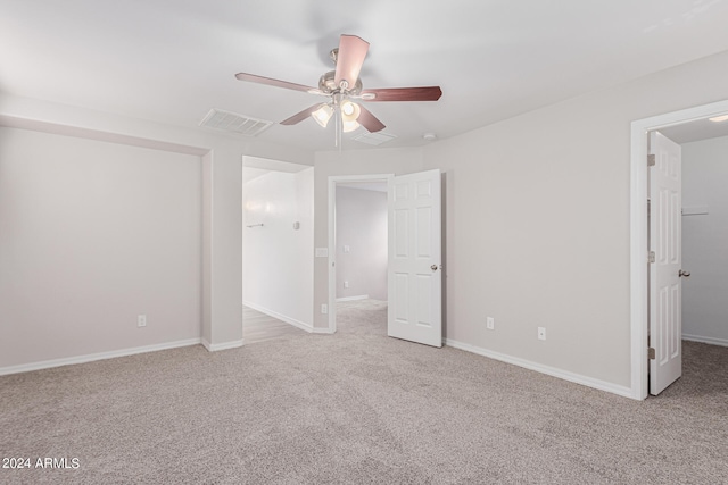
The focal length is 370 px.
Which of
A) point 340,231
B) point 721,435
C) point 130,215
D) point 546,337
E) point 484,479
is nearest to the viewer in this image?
point 484,479

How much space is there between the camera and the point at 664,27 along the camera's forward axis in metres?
2.07

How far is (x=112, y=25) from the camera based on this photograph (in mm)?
2049

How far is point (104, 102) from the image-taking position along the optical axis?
3135 millimetres

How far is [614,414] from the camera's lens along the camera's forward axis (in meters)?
2.44

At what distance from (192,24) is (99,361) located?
3253mm

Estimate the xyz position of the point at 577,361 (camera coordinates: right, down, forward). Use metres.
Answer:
(1.75, 0.98, 3.03)

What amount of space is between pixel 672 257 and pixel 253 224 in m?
5.78

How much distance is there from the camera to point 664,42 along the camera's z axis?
7.27ft

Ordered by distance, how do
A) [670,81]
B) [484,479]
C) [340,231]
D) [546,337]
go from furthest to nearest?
[340,231]
[546,337]
[670,81]
[484,479]

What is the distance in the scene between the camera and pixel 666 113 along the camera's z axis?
2.57 metres

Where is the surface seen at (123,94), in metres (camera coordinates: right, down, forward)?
(-1.93, -1.19, 2.96)

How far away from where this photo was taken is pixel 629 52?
233 centimetres

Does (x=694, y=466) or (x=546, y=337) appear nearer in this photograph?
(x=694, y=466)

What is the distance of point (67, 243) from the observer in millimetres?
3512

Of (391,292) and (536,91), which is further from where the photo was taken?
(391,292)

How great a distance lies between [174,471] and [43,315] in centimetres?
260

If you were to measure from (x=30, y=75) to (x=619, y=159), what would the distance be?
172 inches

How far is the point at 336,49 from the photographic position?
225 cm

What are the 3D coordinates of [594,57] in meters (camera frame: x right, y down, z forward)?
(1.49, -1.20, 2.39)

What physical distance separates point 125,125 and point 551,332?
430 centimetres

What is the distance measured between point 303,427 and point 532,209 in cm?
263

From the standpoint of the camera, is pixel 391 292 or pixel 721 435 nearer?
pixel 721 435
